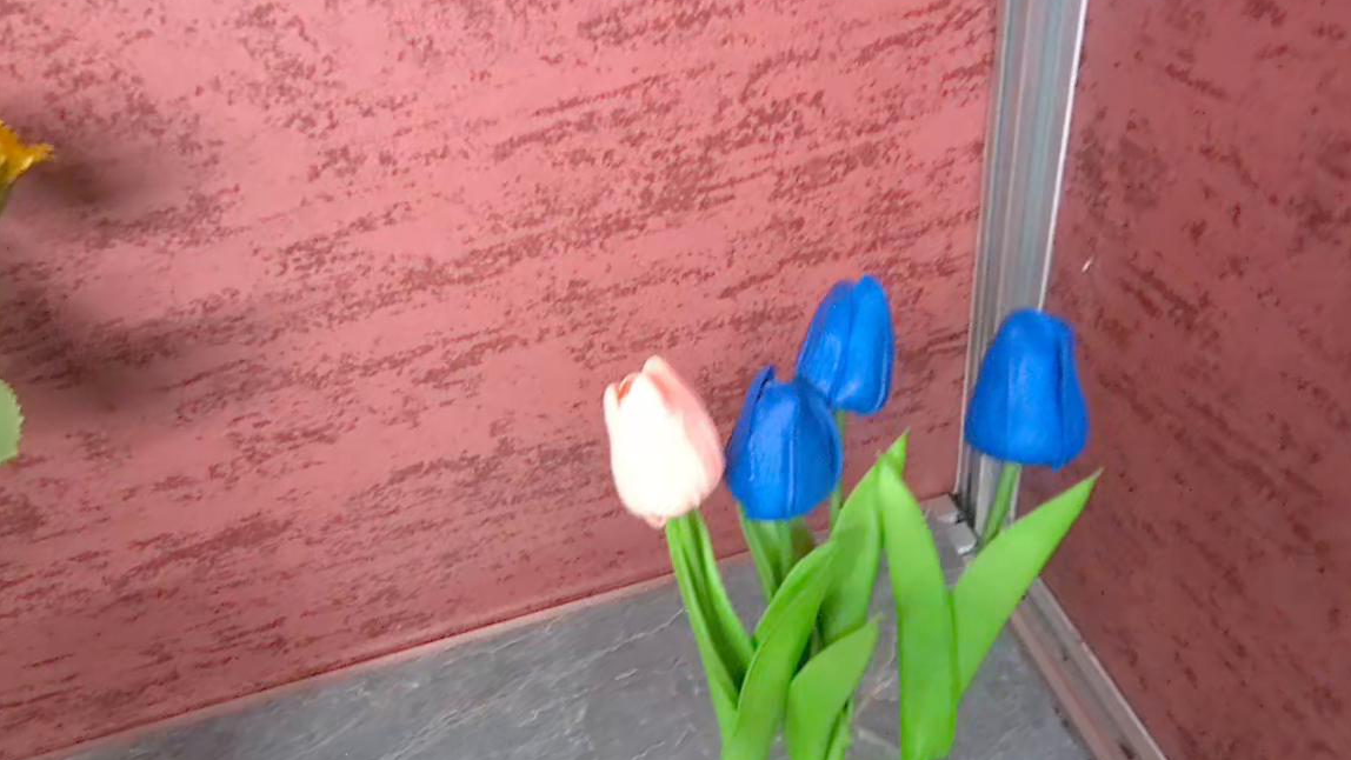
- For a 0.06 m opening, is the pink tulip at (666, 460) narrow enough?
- Yep
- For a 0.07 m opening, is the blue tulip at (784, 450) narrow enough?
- Yep
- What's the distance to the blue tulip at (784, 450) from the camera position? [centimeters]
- 24.3 cm
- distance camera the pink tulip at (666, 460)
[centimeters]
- 23.4 cm
